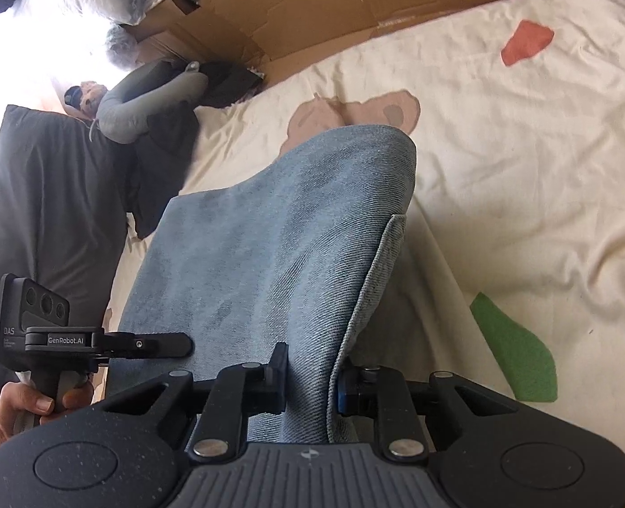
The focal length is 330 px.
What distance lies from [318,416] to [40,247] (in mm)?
803

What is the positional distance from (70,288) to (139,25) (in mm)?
642

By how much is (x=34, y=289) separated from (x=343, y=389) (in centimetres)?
31.9

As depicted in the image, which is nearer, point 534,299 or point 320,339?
point 320,339

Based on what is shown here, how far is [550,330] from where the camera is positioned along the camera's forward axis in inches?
5.83

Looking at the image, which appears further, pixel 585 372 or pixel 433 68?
pixel 433 68

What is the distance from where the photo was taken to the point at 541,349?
14.8 centimetres

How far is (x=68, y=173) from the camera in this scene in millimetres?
609

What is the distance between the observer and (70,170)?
0.612m

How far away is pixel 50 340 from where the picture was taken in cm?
18.6

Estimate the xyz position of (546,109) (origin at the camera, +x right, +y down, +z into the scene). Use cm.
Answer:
(18.2, -11.5, 19.3)

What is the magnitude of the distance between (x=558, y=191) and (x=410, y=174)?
11.7 centimetres

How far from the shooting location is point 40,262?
58.7 cm

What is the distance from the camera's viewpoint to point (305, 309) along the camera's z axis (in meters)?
0.126

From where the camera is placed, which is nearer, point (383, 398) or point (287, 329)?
point (383, 398)

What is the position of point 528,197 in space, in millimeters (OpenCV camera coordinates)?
(144, -39, 186)

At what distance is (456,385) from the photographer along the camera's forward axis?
0.261 feet
